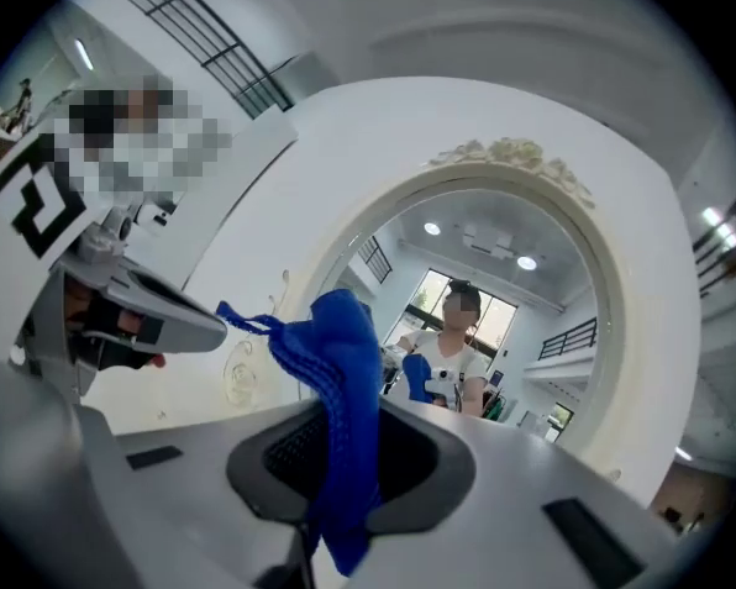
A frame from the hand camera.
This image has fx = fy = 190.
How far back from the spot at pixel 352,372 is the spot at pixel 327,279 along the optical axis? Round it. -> Close to 0.26 m.
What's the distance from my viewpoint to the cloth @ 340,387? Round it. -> That's 0.08 m.
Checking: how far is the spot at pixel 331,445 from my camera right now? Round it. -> Maybe 0.07 m.
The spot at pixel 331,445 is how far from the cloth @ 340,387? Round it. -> Straight line: 0.03 m.
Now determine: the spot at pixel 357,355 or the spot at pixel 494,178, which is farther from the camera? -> The spot at pixel 494,178 is the farther one.
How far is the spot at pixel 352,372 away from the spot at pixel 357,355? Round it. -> Best guess: 0.01 m.
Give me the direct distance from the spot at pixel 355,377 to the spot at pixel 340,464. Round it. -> 0.04 m or so.
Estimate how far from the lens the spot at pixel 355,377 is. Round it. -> Approximately 0.08 m.
